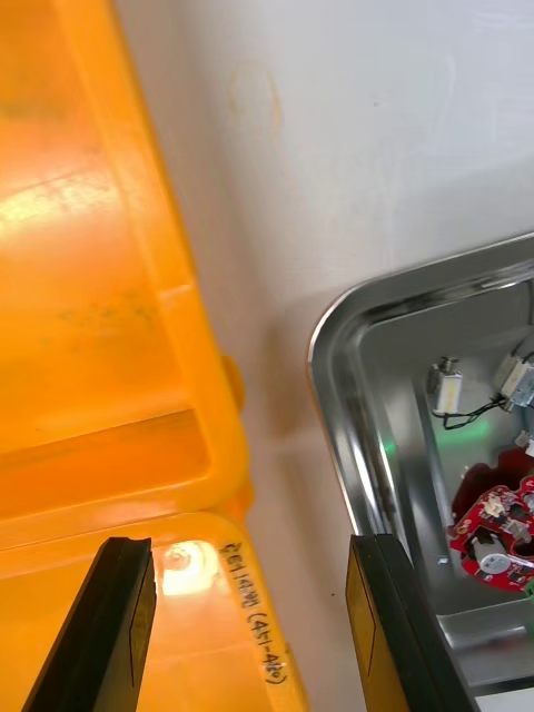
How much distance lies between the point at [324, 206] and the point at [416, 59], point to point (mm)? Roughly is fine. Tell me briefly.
Approximately 74 mm.

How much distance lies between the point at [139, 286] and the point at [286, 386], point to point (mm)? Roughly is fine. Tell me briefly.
Approximately 94 mm.

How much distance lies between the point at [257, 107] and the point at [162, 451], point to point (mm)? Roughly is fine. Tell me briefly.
Approximately 167 mm.

